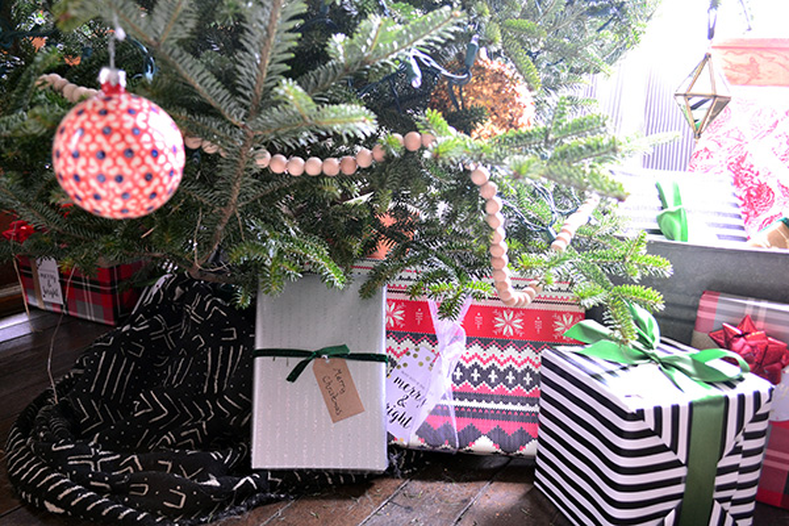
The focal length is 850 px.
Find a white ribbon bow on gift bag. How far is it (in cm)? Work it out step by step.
Pixel: (443, 372)
Edges: (435, 438), (468, 297)
Apparent size = sqrt((468 - 435)**2 + (438 - 297)**2) = 145 px
Actual size ~ 20.1 cm
Depth = focal length * actual size / apparent size = 850 * 20.1 / 145 = 117.8 cm
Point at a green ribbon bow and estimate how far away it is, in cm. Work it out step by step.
Pixel: (650, 353)
Edges: (566, 332), (742, 375)
Apparent size = sqrt((742 - 566)**2 + (375 - 332)**2) = 181 px
Actual size ~ 22.5 cm
Depth = focal length * actual size / apparent size = 850 * 22.5 / 181 = 105.7 cm
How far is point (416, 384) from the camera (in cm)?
119.8
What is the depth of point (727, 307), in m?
1.12
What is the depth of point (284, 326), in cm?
112.3
